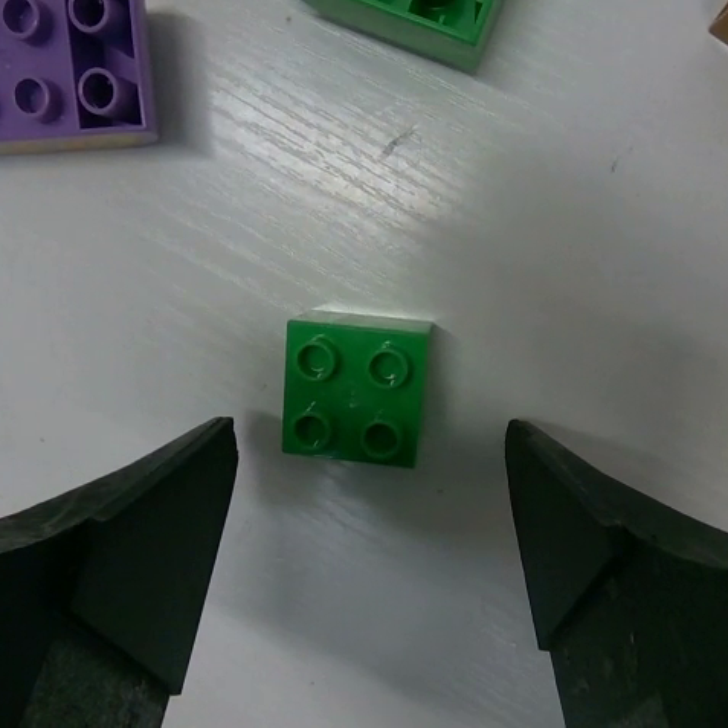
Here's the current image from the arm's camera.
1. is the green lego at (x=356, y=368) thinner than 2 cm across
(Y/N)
N
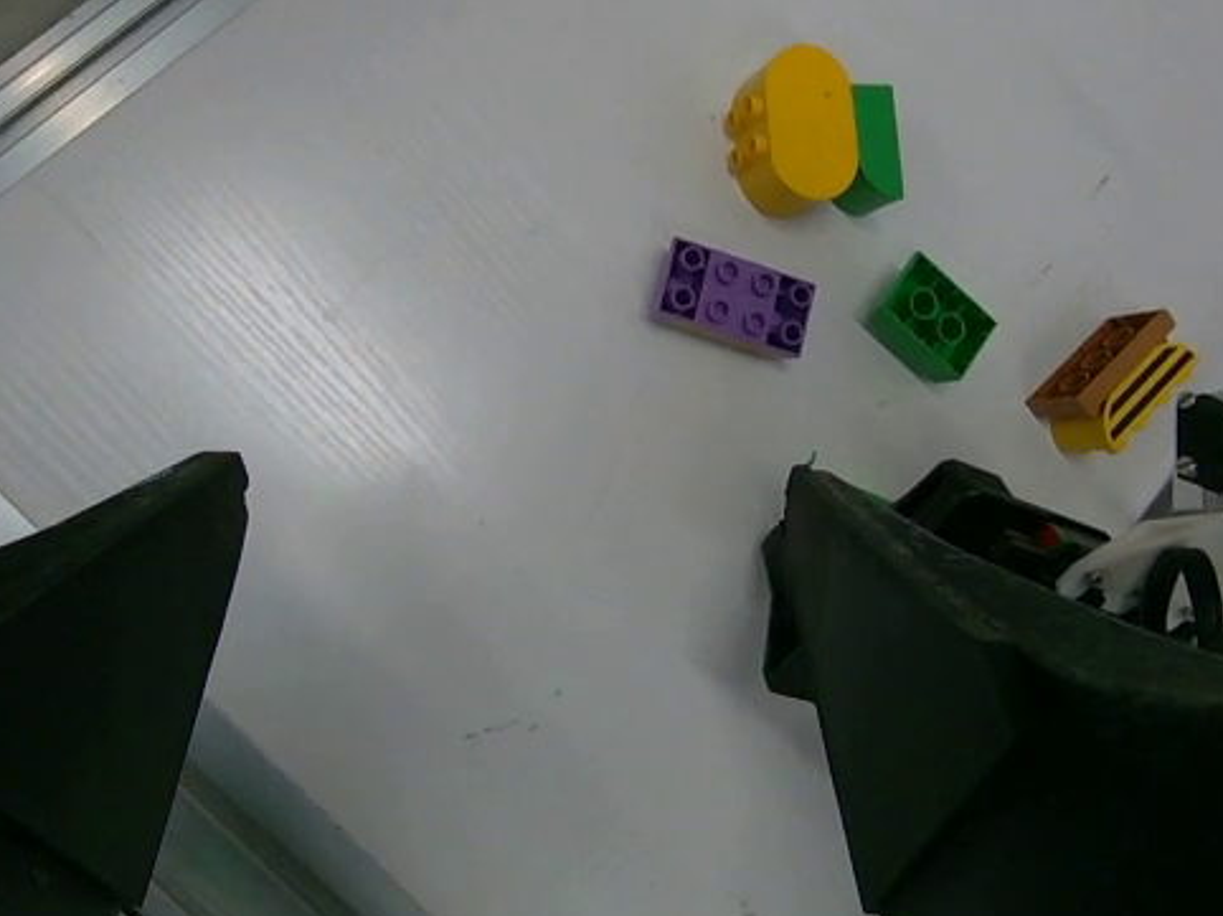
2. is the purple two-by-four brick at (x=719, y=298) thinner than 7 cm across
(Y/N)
Y
